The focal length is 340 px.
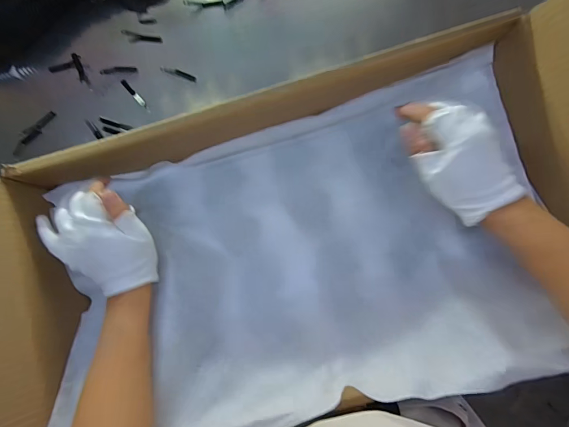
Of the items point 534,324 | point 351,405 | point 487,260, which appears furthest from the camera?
point 487,260

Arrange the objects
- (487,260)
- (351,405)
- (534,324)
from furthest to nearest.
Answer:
1. (487,260)
2. (534,324)
3. (351,405)

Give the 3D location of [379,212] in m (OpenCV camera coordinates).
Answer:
(0.119, -0.001, 0.442)

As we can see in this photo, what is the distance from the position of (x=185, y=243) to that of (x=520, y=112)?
417 mm

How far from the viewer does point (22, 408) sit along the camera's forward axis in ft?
1.065

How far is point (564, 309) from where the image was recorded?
1.038ft

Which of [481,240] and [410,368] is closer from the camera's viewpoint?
[410,368]

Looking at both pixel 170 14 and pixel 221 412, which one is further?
pixel 170 14

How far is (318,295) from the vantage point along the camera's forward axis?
42.4 centimetres

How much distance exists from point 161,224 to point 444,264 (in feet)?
1.152

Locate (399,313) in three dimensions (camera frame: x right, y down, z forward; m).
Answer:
(0.130, 0.114, 0.405)

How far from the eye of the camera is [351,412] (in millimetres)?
313

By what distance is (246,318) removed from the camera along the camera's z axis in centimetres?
40.9

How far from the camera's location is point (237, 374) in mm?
378

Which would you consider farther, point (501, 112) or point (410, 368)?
point (501, 112)

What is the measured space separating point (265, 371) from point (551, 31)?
451 mm

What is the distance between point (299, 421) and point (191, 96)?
0.403m

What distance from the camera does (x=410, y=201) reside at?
442 mm

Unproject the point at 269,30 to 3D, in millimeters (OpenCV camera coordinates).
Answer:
(-23, -251, 465)

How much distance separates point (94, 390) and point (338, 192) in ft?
1.117

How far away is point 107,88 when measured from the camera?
0.437 meters

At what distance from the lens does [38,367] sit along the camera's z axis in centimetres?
34.3

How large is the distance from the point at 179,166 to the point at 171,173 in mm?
14
